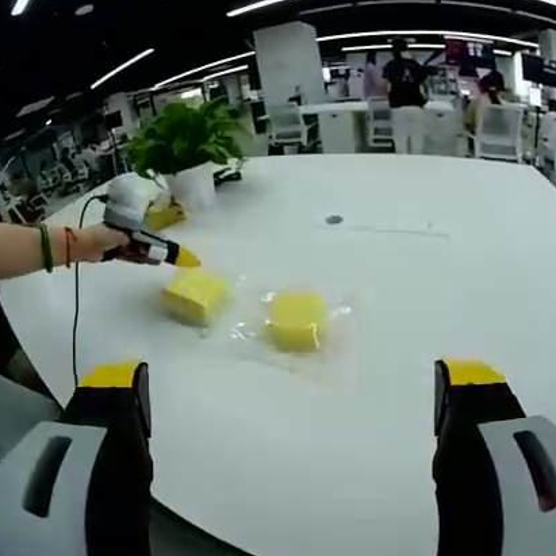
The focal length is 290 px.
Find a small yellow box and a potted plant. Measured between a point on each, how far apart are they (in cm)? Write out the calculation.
Small yellow box: at (296, 313), depth ~ 35.2 cm
Potted plant: at (176, 146), depth ~ 66.4 cm
Gap in the image plane ~ 44.8 cm
Depth gap = 66.4 - 35.2 = 31.2 cm
Straight-line distance = sqrt(gap in the image plane**2 + depth gap**2) = sqrt(44.8**2 + 31.2**2) = 54.6 cm
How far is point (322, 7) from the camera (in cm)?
412.2
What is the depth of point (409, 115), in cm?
249.1
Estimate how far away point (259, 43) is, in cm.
471.6
